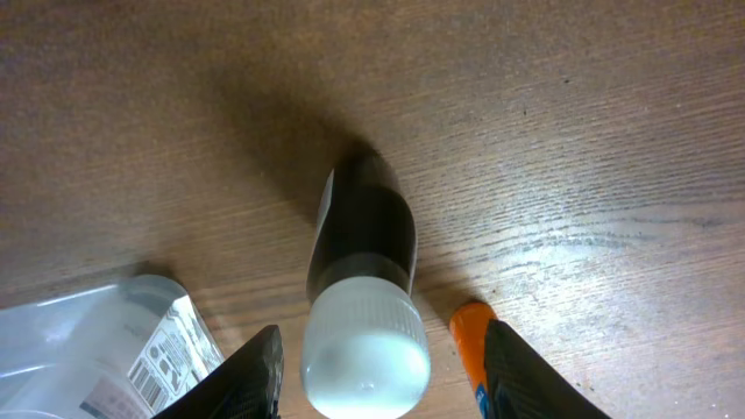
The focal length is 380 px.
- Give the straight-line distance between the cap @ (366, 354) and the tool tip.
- 1.7 cm
